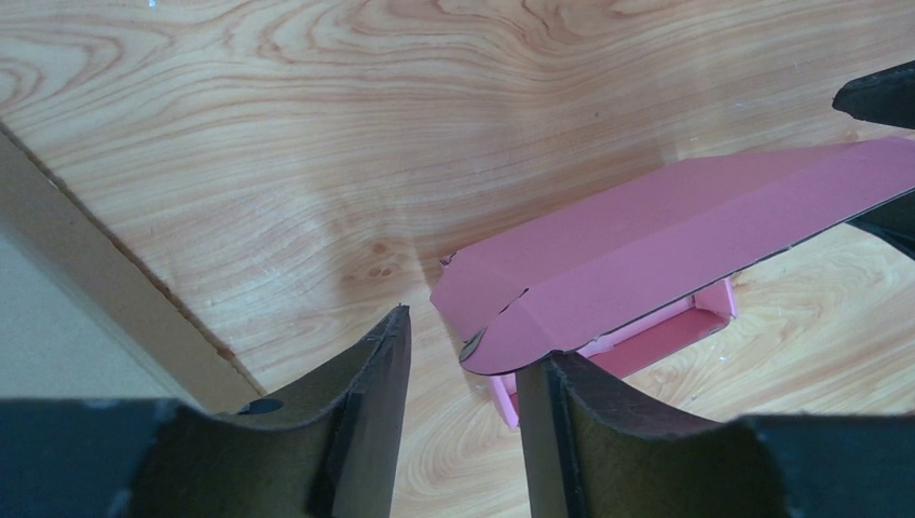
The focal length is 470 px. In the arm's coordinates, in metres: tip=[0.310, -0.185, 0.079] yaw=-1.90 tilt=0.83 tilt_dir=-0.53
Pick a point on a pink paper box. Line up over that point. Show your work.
Pink paper box: pixel (563, 280)
Spot straight below the gripper: (461, 317)
Error right in the image ≈ 0.026 m
Error up in the image ≈ 0.014 m
Image right, in the arm's axes = (cos(yaw), sin(yaw)) = (cos(-1.90), sin(-1.90)) = (-0.323, -0.946)
Image up, in the arm's axes = (-sin(yaw), cos(yaw)) = (0.946, -0.323)
Move = error right × image right + error up × image up = 0.026 × (-0.323, -0.946) + 0.014 × (0.946, -0.323) = (0.005, -0.029) m
Goal = tip + move = (0.310, -0.185) + (0.005, -0.029) = (0.315, -0.214) m
Length of the move = √(0.005² + (-0.029)²) = 0.029 m
Already lined up (within 0.02 m)? 0.029 ≥ 0.02, so no
